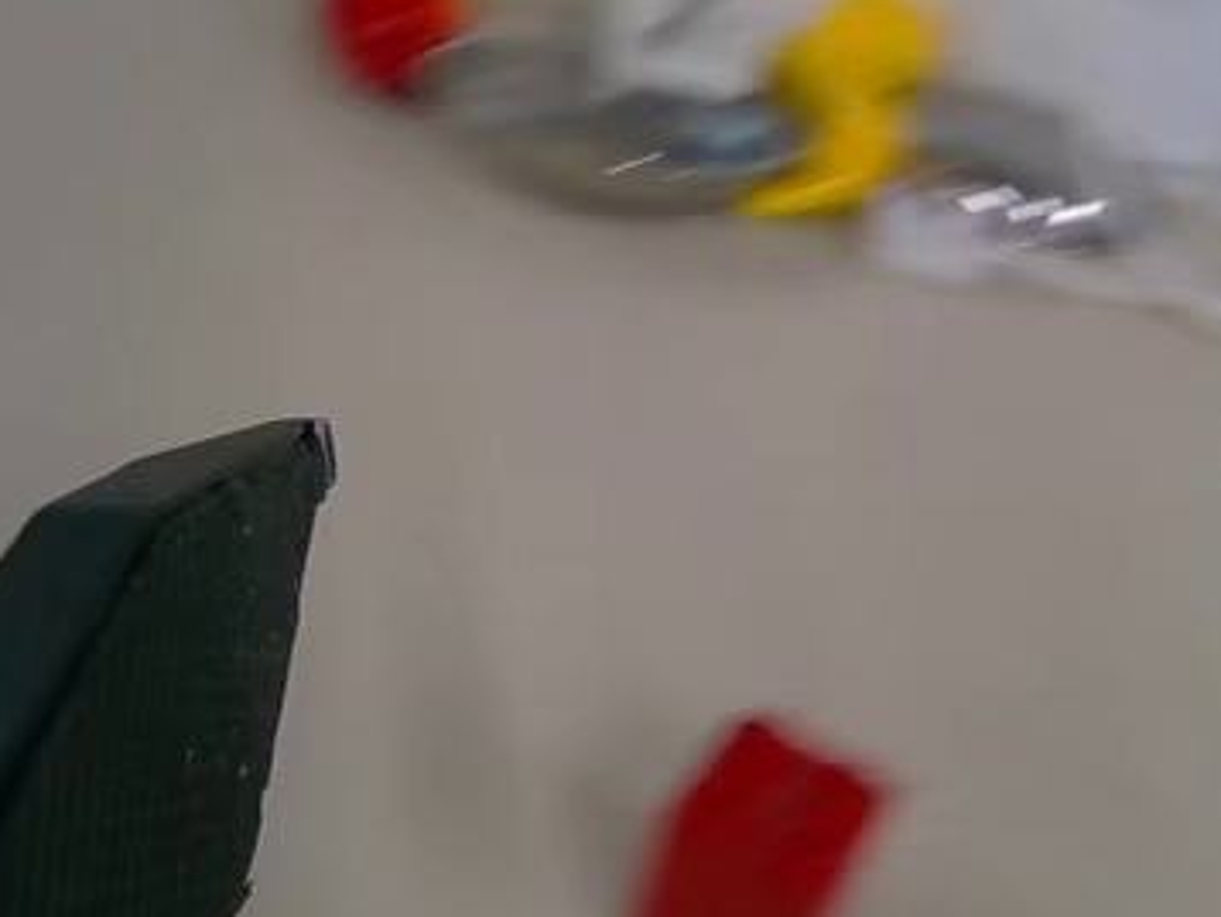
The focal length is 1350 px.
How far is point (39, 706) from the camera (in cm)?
6.1
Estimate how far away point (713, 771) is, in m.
0.224
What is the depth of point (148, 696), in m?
0.070
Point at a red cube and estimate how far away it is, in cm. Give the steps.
Location: (757, 867)
Opposite edges: (661, 825), (837, 908)
Apparent span = sqrt((837 - 661)^2 + (908 - 825)^2) = 195 px
True span: about 3.2 cm
Distance from the camera = focal length * true span / apparent span = 1350 * 3.2 / 195 = 22.2 cm
